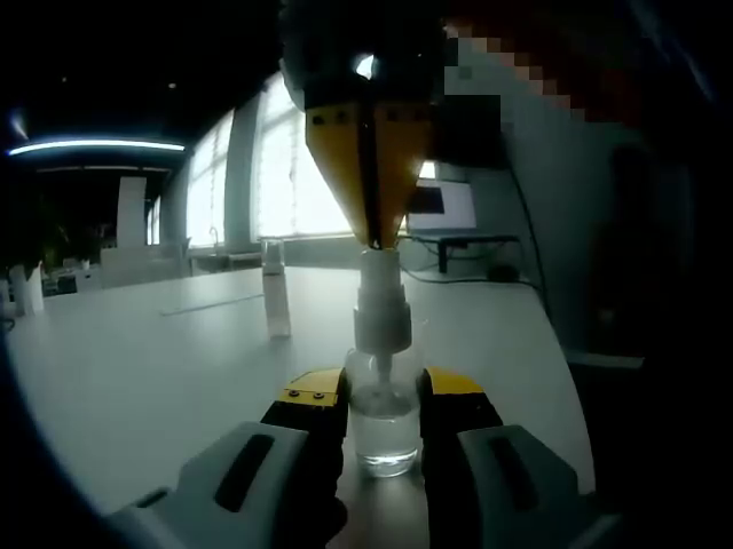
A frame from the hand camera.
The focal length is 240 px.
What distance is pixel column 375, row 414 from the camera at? around 87 millimeters
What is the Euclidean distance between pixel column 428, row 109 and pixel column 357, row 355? around 97 millimeters
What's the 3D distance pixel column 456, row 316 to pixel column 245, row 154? around 2100 millimeters
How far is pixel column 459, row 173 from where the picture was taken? around 961 millimeters
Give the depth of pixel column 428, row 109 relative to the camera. around 72 millimeters
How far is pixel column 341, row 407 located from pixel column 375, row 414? around 14 millimeters
